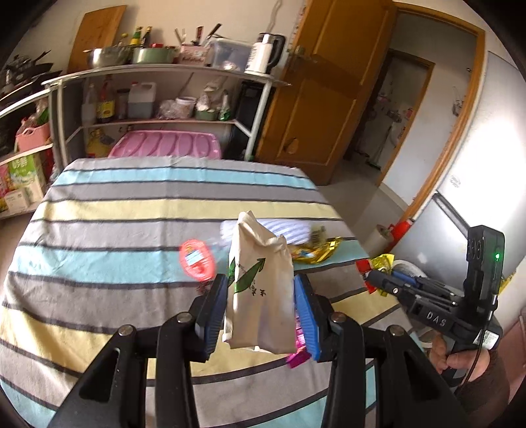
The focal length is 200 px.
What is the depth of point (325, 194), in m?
1.627
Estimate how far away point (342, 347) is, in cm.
5.8
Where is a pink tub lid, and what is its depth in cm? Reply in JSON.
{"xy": [164, 148], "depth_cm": 81.1}
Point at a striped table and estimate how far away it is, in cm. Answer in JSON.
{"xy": [99, 237], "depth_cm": 20.4}
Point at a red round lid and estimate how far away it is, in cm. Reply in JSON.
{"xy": [197, 260], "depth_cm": 20.3}
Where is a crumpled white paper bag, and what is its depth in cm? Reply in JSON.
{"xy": [260, 290], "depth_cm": 10.8}
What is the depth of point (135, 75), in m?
0.747
